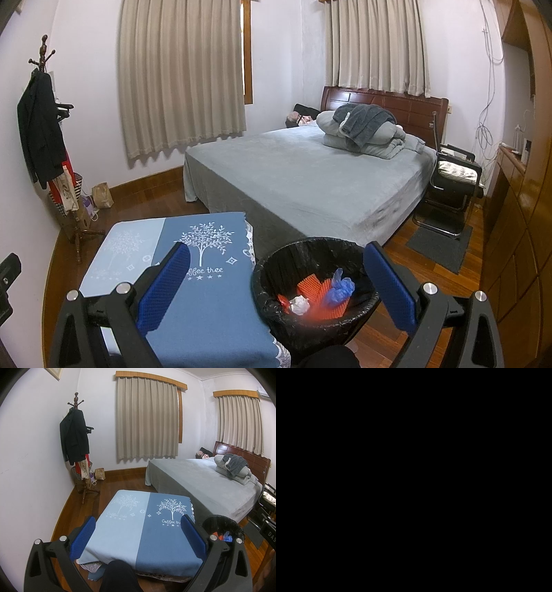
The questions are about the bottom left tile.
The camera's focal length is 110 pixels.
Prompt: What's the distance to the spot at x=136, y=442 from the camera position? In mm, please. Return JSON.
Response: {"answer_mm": 2230}

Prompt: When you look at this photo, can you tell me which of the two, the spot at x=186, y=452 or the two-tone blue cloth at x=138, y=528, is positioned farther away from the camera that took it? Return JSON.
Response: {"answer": "spot at x=186, y=452"}

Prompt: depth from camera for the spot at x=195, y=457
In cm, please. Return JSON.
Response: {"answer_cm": 286.9}

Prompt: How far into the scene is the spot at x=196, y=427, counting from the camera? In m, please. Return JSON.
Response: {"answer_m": 2.449}

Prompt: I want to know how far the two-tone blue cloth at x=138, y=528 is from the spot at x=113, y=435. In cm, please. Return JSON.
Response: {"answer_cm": 211.6}

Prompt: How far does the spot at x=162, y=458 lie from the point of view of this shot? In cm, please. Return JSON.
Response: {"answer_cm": 257.6}

